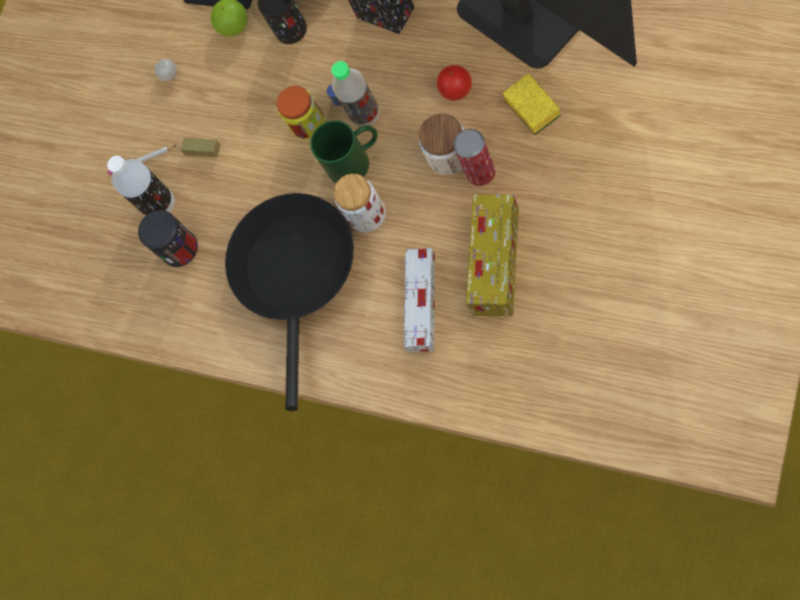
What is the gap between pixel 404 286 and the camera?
2.199 m

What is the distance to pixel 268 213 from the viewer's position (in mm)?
2276

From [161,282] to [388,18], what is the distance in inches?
25.39

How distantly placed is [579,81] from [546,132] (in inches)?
4.46

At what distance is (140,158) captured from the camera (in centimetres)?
239.0

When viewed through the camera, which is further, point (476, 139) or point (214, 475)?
point (214, 475)

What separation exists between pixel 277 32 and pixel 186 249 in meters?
0.455

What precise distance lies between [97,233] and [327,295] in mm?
485

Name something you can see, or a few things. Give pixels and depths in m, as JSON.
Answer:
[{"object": "can", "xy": [474, 157], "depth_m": 2.108}]

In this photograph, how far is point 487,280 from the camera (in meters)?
2.094

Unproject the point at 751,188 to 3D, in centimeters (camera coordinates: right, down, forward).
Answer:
(59.6, -18.9, 211.3)

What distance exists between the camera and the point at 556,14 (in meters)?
2.209

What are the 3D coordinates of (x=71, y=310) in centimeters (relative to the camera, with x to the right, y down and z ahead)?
(-61.5, 2.0, 233.4)

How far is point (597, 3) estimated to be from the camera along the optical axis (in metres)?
2.038

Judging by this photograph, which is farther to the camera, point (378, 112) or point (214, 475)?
point (214, 475)

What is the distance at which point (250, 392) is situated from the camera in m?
3.052

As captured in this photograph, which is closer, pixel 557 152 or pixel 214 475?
pixel 557 152

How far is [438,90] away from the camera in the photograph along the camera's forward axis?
226.3 cm
